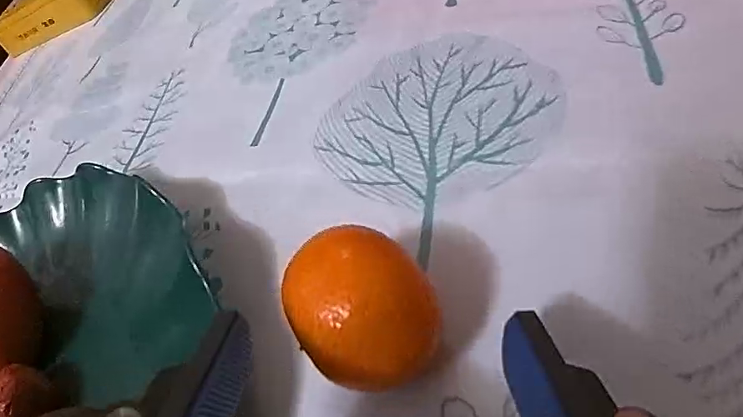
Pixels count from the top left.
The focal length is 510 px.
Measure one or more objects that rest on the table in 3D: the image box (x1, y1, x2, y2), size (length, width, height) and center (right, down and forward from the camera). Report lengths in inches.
orange fruit: [281, 225, 442, 391], [1.4, 1.3, 1.7], [0.1, 1.2, 5.2] in

